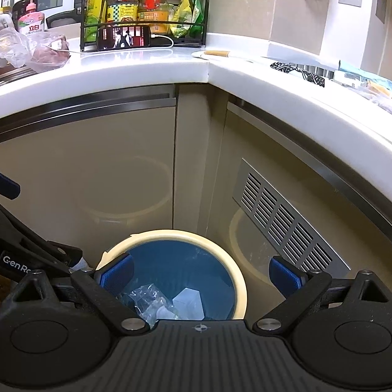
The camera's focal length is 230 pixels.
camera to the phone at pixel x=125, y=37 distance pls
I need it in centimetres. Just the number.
53.8

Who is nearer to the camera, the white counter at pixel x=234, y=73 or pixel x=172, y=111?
white counter at pixel x=234, y=73

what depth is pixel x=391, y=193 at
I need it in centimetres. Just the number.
14.1

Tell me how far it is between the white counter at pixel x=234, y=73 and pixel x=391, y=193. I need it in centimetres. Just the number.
24.6

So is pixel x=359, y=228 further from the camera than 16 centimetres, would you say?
yes

